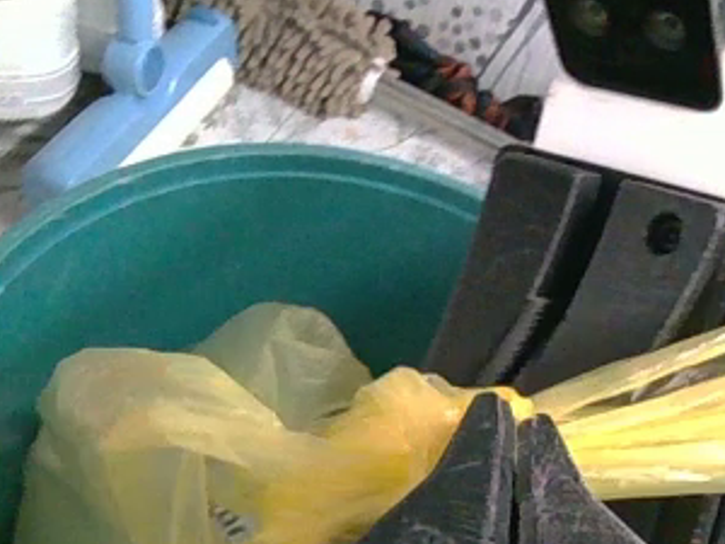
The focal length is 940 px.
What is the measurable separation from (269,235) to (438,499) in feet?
0.861

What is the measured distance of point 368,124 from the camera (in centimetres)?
83.0

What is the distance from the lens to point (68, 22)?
65.5cm

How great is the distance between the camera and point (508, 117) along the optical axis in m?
0.894

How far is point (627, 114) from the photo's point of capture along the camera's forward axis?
0.668ft

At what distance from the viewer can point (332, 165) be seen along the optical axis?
349 millimetres

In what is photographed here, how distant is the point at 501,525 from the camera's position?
0.095m

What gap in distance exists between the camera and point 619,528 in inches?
3.59

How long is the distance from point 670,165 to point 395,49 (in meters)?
0.699

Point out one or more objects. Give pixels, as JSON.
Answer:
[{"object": "bag", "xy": [718, 395]}]

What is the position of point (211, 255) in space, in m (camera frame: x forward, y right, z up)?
(0.350, -0.053, 0.006)

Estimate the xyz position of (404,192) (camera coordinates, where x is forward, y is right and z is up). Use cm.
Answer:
(35.6, 1.7, 3.0)

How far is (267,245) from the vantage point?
0.359m
